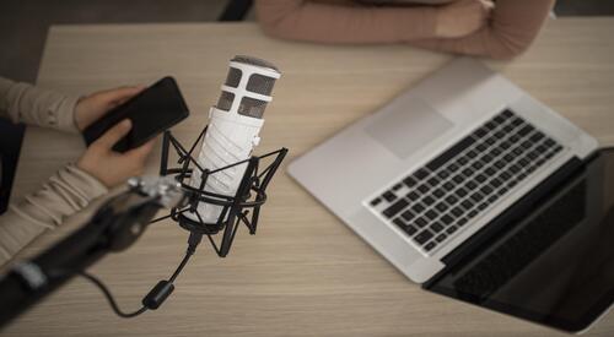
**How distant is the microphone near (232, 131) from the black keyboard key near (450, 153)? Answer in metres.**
about 0.50 meters

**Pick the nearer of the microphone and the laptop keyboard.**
the microphone

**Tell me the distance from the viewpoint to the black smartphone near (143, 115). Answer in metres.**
about 1.52 meters

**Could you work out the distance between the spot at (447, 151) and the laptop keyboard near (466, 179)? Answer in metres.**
about 0.06 meters

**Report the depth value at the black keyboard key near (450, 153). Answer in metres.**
about 1.57 meters

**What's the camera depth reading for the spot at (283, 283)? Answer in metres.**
about 1.44 meters

